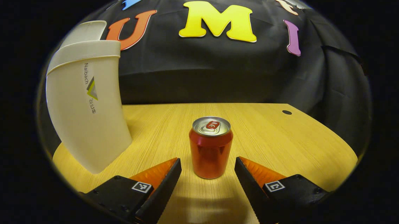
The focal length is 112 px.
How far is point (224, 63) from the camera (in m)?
0.438
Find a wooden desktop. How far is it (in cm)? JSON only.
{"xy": [267, 140], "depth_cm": 28.9}
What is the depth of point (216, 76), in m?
0.468
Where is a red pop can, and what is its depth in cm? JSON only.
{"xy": [211, 148], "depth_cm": 13.7}
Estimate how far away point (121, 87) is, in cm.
43.0
